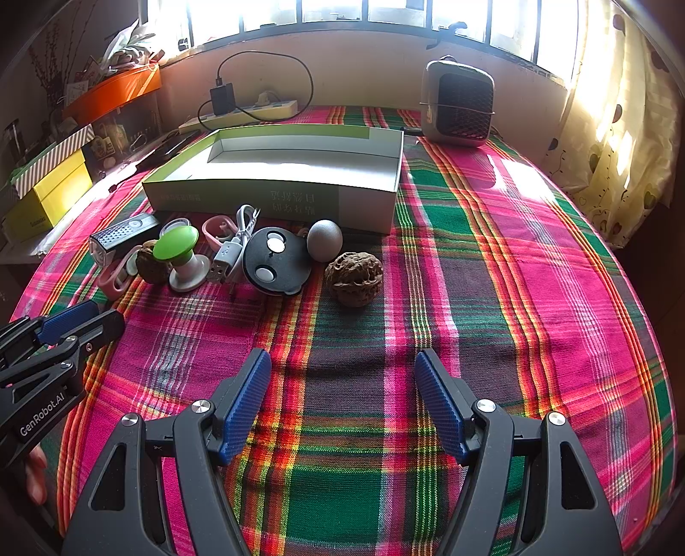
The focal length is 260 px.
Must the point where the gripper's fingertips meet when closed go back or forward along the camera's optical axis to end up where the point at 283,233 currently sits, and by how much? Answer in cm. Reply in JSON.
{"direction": "forward", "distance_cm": 3.0}

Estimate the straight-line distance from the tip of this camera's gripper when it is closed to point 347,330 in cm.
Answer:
1.6

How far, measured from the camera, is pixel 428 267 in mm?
165

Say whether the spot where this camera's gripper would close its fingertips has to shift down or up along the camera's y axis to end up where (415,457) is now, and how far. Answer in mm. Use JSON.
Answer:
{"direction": "down", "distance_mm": 37}

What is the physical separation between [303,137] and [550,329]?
311mm

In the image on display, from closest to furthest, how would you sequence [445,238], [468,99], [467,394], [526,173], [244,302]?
[467,394]
[244,302]
[445,238]
[468,99]
[526,173]

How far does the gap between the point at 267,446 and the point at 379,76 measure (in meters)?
0.65

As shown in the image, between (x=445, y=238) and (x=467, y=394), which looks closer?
(x=467, y=394)

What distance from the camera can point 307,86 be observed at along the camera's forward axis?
0.47 m

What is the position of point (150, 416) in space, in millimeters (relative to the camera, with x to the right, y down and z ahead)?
(-99, 68, 98)

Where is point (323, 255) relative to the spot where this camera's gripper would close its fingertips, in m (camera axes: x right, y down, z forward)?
(-0.011, -0.056, 0.029)

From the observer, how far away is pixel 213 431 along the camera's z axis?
2.53 inches

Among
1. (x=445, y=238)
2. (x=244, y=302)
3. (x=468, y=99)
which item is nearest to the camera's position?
(x=244, y=302)

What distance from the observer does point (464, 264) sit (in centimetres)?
16.8

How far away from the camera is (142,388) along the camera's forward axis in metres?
0.11

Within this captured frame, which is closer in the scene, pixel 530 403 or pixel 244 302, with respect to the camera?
pixel 530 403

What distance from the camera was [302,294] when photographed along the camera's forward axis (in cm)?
15.1

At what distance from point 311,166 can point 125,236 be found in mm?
194

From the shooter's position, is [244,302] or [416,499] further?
[244,302]

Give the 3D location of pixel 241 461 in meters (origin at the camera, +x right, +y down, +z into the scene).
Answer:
(-0.043, 0.077, 0.091)

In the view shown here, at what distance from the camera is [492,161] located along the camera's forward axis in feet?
1.01

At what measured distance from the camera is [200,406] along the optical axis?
0.07m

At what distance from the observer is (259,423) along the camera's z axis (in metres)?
0.10

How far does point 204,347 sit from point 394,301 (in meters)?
0.11

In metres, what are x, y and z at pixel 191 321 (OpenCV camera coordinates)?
(-0.089, 0.021, 0.138)

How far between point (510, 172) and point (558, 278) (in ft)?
0.69

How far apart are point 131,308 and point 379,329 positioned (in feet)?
0.55
